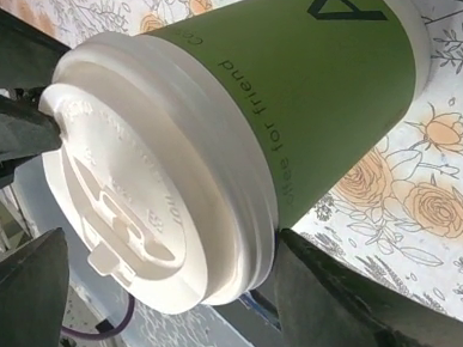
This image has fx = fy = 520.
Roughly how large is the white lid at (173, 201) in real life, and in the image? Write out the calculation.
Real size ≈ 8.0 cm
Opposite edges: (88, 41), (226, 301)
Size in the image = √((226 - 88)² + (301 - 41)²) = 294 px
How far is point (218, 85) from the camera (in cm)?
13.1
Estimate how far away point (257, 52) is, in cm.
14.4
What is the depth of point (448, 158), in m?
0.20
